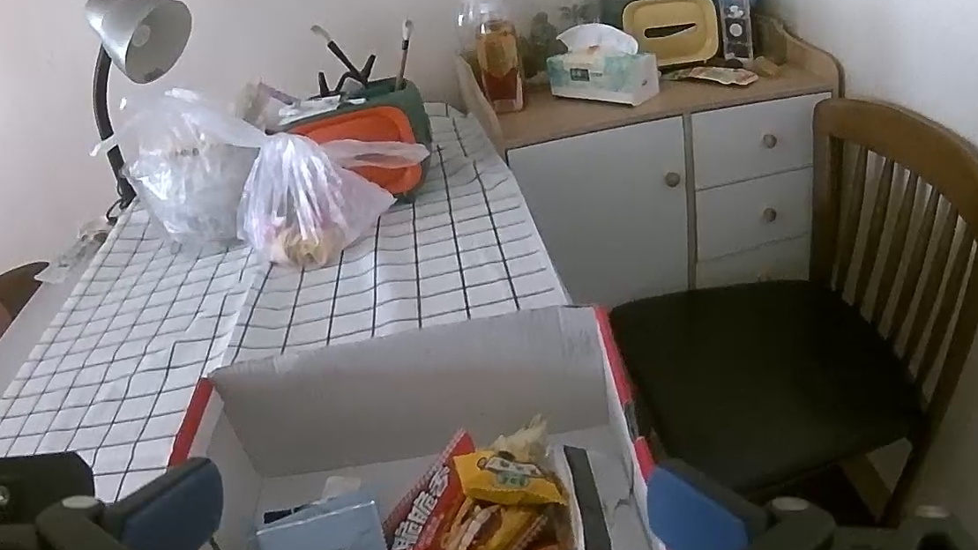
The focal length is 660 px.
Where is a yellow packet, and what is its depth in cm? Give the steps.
Location: (493, 477)
Edges: (456, 472), (558, 486)
Apparent span = √((558 - 456)² + (486 - 472)²) = 103 px
Physical span ≈ 5.7 cm
Distance from the camera = focal length · physical span / apparent span = 660 · 5.7 / 103 = 36.5 cm
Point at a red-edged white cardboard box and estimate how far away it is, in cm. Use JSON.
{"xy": [370, 410], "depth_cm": 45.3}
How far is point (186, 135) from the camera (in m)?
0.836
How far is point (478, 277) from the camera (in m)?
0.673
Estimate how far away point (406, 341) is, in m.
0.425
